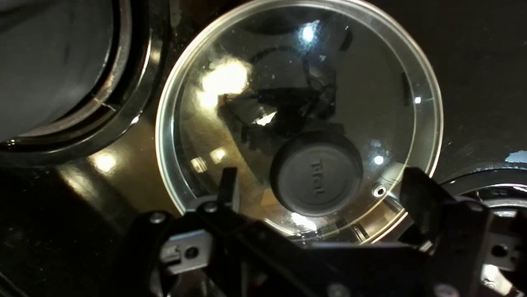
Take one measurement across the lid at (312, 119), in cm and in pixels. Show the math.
Real size: about 20.0 cm
Opposite edges: (157, 115), (442, 123)
Size in the image = sqrt((442 - 157)^2 + (123 - 115)^2) = 285 px
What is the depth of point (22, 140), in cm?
23.0
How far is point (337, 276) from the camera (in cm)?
7.3
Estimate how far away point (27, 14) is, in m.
0.122
